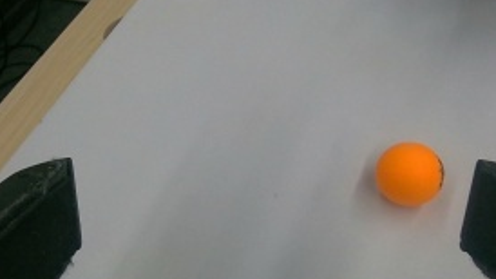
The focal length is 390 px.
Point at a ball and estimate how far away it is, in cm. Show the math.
Position in the image: (411, 174)
Endpoints: (384, 151), (432, 198)
Span in the image = sqrt((432 - 384)^2 + (198 - 151)^2) = 67 px
True span: about 3.9 cm
Depth = focal length * true span / span in the image = 390 * 3.9 / 67 = 22.7 cm
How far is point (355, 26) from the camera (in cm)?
35.6
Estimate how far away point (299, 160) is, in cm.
29.7
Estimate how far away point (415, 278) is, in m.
0.24
